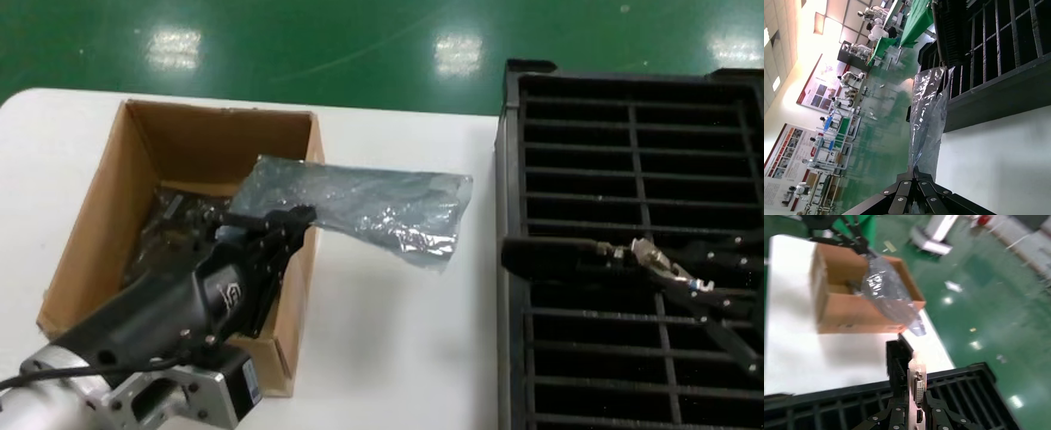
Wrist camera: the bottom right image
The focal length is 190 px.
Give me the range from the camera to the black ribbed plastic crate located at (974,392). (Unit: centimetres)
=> about 53.0 centimetres
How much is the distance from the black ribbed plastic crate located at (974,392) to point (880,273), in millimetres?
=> about 405 millimetres
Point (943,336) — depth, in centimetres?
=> about 203.1 centimetres
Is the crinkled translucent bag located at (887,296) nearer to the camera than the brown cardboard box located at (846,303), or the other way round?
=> the crinkled translucent bag
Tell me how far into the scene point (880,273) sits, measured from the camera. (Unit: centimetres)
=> about 35.4 centimetres
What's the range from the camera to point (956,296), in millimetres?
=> about 2803 millimetres
